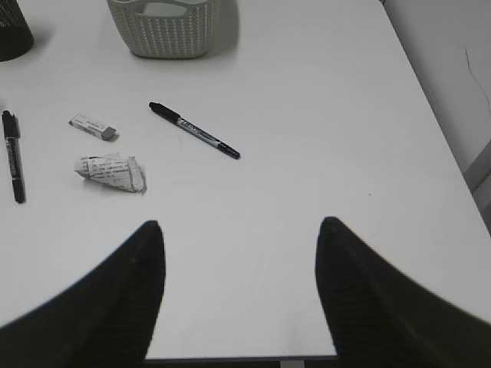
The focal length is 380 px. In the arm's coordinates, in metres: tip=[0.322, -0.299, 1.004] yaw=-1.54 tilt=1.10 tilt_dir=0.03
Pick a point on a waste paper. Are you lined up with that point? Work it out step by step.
Waste paper: at (110, 172)
Going straight down, the gripper lands: below the image
Offset right in the image ~ -0.131 m
Offset up in the image ~ 0.187 m
Image right, in the arm's axes = (cos(yaw), sin(yaw)) = (cos(-1.54), sin(-1.54)) = (0.031, -1.000)
Image up, in the arm's axes = (-sin(yaw), cos(yaw)) = (1.000, 0.031)
Move = offset right * image right + offset up * image up = -0.131 * (0.031, -1.000) + 0.187 * (1.000, 0.031) = (0.183, 0.137) m
Goal = tip + move = (0.322, -0.299) + (0.183, 0.137) = (0.505, -0.162) m
Length of the move = sqrt(0.183**2 + 0.137**2) = 0.229 m
Lined up (within 0.02 m)? 0.229 >= 0.02, so no
